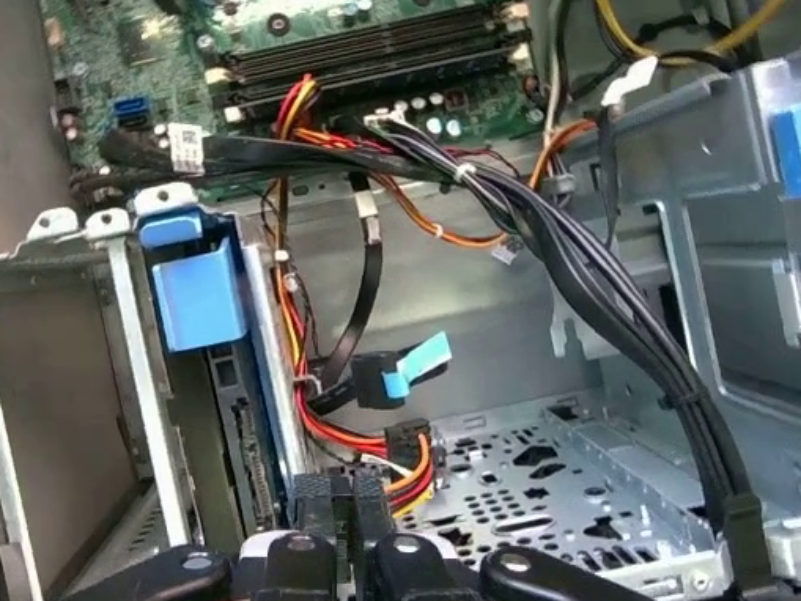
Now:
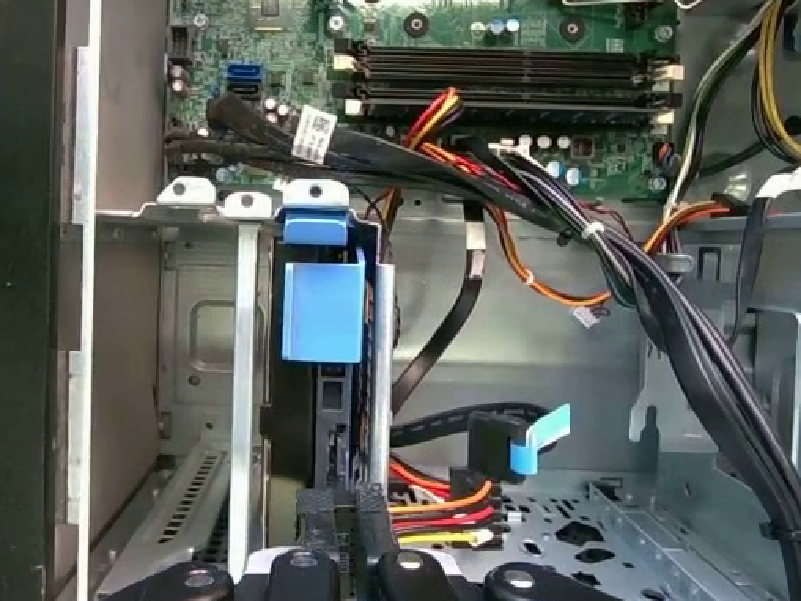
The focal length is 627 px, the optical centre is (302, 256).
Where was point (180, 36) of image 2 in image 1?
[63, 88]
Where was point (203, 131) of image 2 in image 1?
[105, 169]
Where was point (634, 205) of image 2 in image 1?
[522, 140]
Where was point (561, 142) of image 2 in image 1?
[433, 99]
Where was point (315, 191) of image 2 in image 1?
[162, 195]
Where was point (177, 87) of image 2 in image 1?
[71, 135]
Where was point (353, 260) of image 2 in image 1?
[216, 249]
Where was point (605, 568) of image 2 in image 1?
[555, 479]
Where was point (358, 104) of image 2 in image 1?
[236, 110]
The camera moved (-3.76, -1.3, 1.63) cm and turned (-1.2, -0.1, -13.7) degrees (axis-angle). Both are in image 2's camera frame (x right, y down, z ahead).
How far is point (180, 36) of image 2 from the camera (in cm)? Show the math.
Match in image 1: (63, 88)
Lens distortion: small
Corrected for the turn = (63, 88) rotated by (1.2, 0.1, 13.7) degrees = (111, 22)
Disparity in x = 111 − 180 = -69 px
Pixels from centre = 111 − 302 = -191 px
Depth = (focal length × move right − pixels from centre × move ahead) ÷ disparity = (627 × (-3.76) − (-191) × 1.63) ÷ (-69) = (-2357.52 − (-311.33)) ÷ (-69) = -2046.19 ÷ (-69) = 29.7 cm
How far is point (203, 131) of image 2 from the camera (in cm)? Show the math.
Match in image 1: (105, 169)
Lens distortion: small
Corrected for the turn = (105, 169) rotated by (1.2, 0.1, 13.7) degrees = (133, 111)
Disparity in x = 133 − 203 = -70 px
Pixels from centre = 133 − 302 = -169 px
Depth = (focal length × move right − pixels from centre × move ahead) ÷ disparity = (627 × (-3.76) − (-169) × 1.63) ÷ (-70) = (-2357.52 − (-275.47)) ÷ (-70) = -2082.05 ÷ (-70) = 29.7 cm
